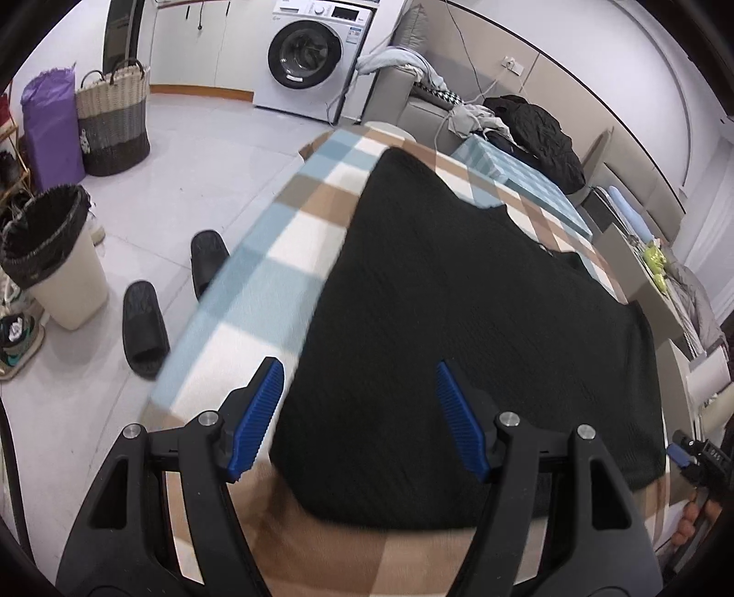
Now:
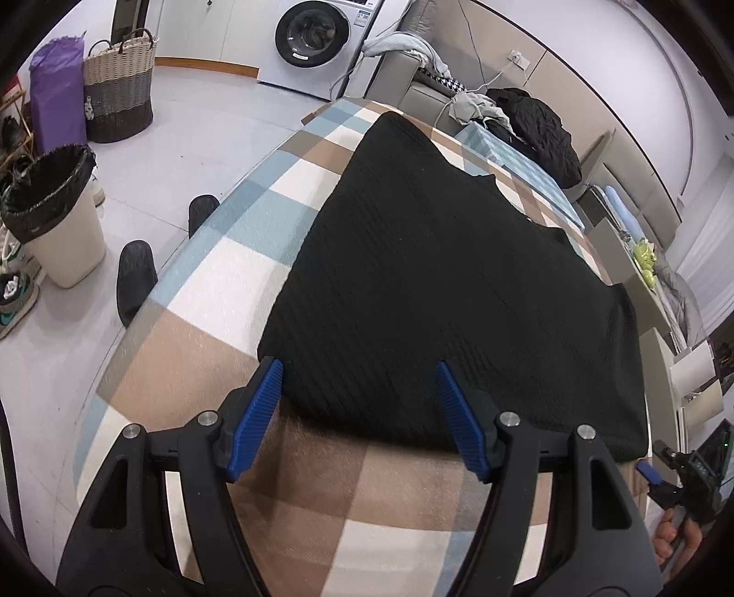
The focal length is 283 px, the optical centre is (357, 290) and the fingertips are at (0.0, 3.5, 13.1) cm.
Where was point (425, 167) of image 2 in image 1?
[433, 207]
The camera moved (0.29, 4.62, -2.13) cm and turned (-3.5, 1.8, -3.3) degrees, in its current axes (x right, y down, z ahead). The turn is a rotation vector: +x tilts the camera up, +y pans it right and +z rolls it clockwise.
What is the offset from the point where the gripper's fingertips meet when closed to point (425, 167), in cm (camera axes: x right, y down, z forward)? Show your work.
In image 1: (433, 207)
Lens distortion: too large to triangulate
Depth by eye ~ 31.0 cm
Right of the camera ~ 8.2 cm
Down from the camera ~ -14.6 cm
Offset = (right, down, depth) - fingertips = (8.2, -14.6, 31.0) - (0.0, 3.5, 13.1) = (8.2, -18.1, 17.9) cm
Between the fingers? no
